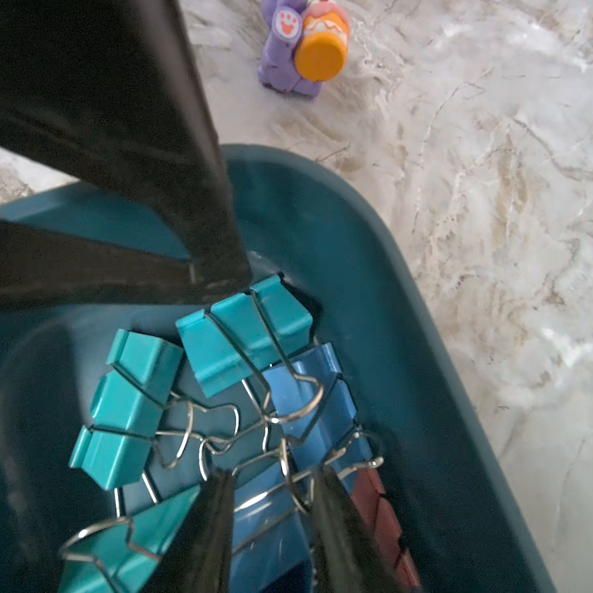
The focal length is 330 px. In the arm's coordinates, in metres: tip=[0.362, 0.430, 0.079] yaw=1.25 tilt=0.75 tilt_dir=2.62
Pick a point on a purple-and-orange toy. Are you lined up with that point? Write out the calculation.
Purple-and-orange toy: at (299, 46)
Going straight down, the gripper lands at: (254, 452)
Offset right in the image: about 0.013 m
Offset up in the image: about 0.171 m
Image right, in the arm's axes = (cos(yaw), sin(yaw)) = (cos(1.25), sin(1.25)) = (0.315, 0.949)
Image up, in the arm's axes = (-sin(yaw), cos(yaw)) = (-0.949, 0.315)
Move = offset right * image right + offset up * image up = 0.013 * (0.315, 0.949) + 0.171 * (-0.949, 0.315) = (-0.158, 0.066) m
Goal = tip + move = (0.362, 0.430) + (-0.158, 0.066) = (0.204, 0.496) m
Distance to move = sqrt((-0.158)^2 + 0.066^2) = 0.171 m
Lined up (within 0.02 m)? 0.171 >= 0.02, so no
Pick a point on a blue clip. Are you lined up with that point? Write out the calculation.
Blue clip: at (269, 539)
Going straight down, the gripper lands at: (254, 452)
Offset right in the image: about 0.004 m
Offset up in the image: about -0.026 m
Image right, in the arm's axes = (cos(yaw), sin(yaw)) = (cos(1.25), sin(1.25)) = (0.315, 0.949)
Image up, in the arm's axes = (-sin(yaw), cos(yaw)) = (-0.949, 0.315)
Move = offset right * image right + offset up * image up = 0.004 * (0.315, 0.949) + (-0.026) * (-0.949, 0.315) = (0.026, -0.004) m
Goal = tip + move = (0.362, 0.430) + (0.026, -0.004) = (0.388, 0.426) m
Distance to move = sqrt(0.026^2 + (-0.004)^2) = 0.026 m
Lined up (within 0.02 m)? 0.026 >= 0.02, so no
